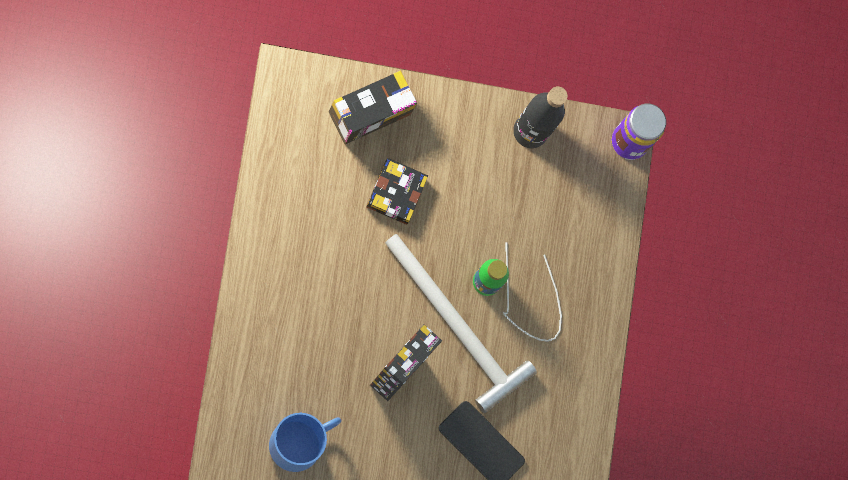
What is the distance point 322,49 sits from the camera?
5.960 metres

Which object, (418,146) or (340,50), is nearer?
(418,146)

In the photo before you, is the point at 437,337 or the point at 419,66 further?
the point at 419,66

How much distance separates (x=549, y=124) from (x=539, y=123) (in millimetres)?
16

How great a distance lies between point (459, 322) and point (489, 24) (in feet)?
4.040

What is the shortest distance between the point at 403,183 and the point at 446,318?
0.234 meters

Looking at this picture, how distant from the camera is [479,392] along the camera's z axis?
494.0 cm

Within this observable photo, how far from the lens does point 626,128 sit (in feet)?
16.249

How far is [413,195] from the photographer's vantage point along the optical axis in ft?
16.284

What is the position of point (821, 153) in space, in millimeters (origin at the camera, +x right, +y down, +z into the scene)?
(800, -174, 6077)

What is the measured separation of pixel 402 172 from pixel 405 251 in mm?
132

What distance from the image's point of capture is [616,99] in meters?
6.033

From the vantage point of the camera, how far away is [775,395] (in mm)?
5955

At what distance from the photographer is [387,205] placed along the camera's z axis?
4953 mm

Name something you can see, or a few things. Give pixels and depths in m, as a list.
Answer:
- mug (299, 441): 4.873 m

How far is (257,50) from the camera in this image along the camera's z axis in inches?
233.83

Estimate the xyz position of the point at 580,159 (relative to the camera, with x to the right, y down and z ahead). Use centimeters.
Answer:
(26.2, -13.5, 505.1)
